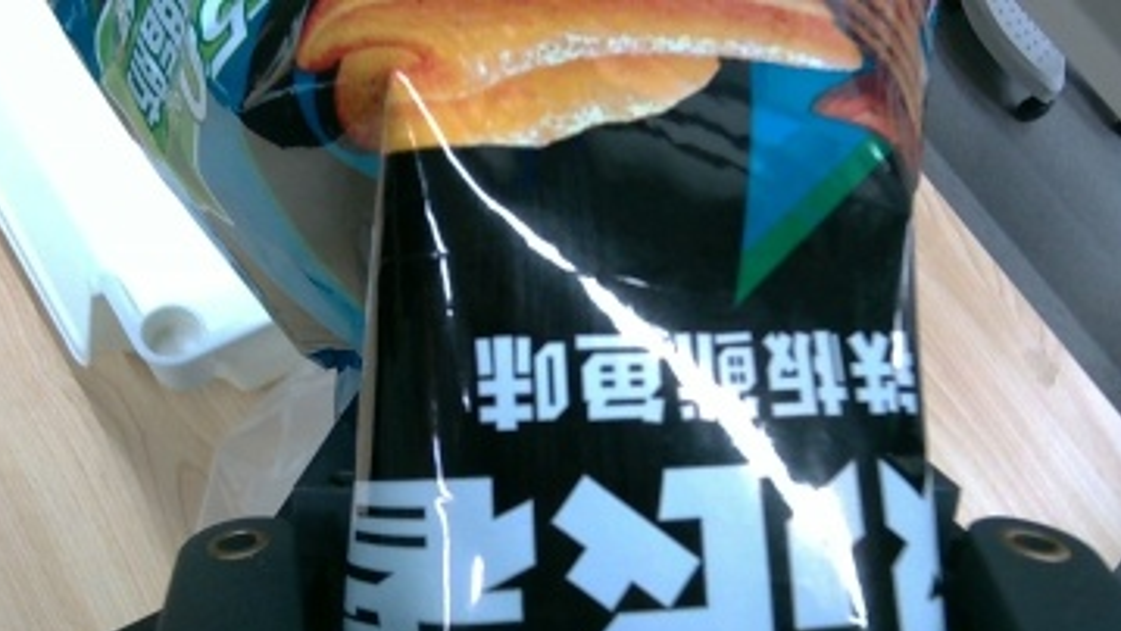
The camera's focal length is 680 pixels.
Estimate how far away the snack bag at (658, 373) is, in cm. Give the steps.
True size: about 5.1 cm
Opposite edges: (365, 384), (911, 365)
Size in the image = sqrt((911 - 365)^2 + (384 - 365)^2) = 546 px
Distance from the camera = focal length * true size / size in the image = 680 * 5.1 / 546 = 6.4 cm
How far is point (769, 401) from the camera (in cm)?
6.2
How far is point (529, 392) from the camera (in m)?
0.060
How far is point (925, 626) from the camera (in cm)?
6.3
